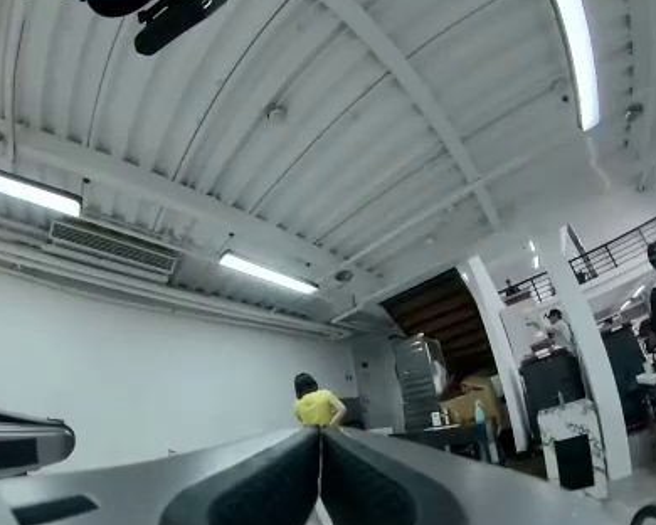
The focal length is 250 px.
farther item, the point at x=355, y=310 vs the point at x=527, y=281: the point at x=527, y=281
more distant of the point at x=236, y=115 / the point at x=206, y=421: the point at x=206, y=421
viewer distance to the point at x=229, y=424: 2.65 meters
